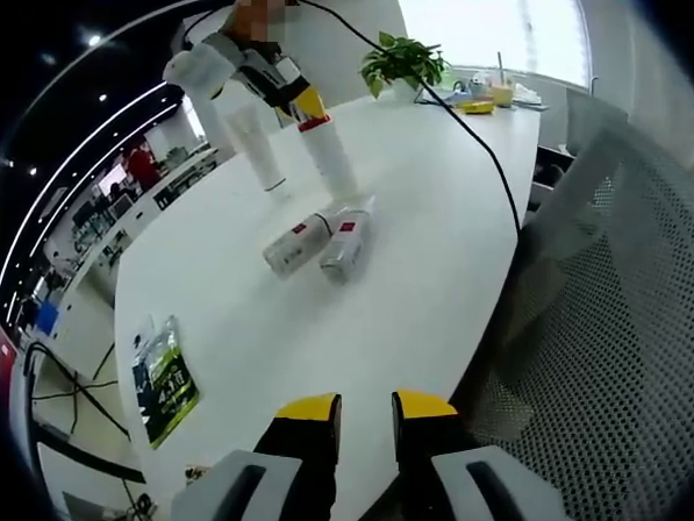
Operator: I want to know how far the surface at (263, 420) is from the camera. No need to be exact. Spell it out.
Robot: One hundred sixty-one millimetres
Operator: Guess how far the surface at (170, 176) is from the lens. No need to be exact. Spell it out.
Robot: Two thousand one hundred thirty-six millimetres
Operator: dist the surface at (509, 162) to the surface at (437, 221)? No need to be exact. Spell it out.
Robot: Two hundred thirty-five millimetres
Operator: how far apart the surface at (263, 420) and the surface at (371, 412)
No need to be exact. Spell it out.
Robot: Ninety-one millimetres
Operator: Could you estimate how far the surface at (430, 387) is from the camera? No need to be exact. Spell it out.
Robot: One hundred forty-eight millimetres
Operator: Report the depth value at the surface at (437, 221). No need to be exact. Spell it out.
Robot: Two hundred seventy-one millimetres
